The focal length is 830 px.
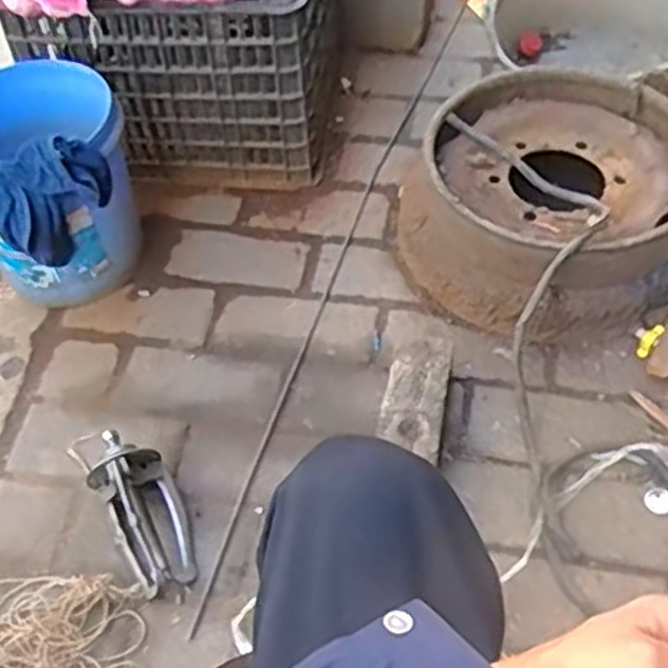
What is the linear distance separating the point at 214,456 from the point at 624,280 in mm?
613

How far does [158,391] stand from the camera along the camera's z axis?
1.20m

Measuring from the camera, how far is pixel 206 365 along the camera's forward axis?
123.8 centimetres

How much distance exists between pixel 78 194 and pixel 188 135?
38.3 cm

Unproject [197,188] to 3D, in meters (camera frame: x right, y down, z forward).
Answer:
(-0.249, -0.260, 1.533)

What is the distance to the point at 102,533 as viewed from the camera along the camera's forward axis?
41.00 inches

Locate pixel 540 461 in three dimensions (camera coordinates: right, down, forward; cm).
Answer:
(27.1, 17.0, 110.6)

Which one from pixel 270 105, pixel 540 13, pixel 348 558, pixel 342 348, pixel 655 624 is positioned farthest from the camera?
pixel 540 13

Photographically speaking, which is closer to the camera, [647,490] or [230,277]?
[647,490]

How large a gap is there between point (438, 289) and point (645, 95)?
17.28 inches

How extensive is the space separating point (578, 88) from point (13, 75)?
885 mm

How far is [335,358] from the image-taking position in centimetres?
123.4

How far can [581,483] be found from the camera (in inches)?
42.47

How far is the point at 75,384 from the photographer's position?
1226mm

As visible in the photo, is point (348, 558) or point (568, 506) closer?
point (348, 558)

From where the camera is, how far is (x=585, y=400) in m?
1.20

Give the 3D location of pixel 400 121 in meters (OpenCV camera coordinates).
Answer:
(0.119, -0.386, 1.600)

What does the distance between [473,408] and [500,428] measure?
0.158ft

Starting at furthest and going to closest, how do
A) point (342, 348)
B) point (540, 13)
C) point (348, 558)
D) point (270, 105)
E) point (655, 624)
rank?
point (540, 13), point (270, 105), point (342, 348), point (348, 558), point (655, 624)

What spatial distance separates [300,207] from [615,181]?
1.636ft

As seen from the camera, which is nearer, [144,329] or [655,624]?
[655,624]

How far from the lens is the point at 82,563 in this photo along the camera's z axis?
1028 mm

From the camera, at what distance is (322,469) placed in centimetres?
51.8
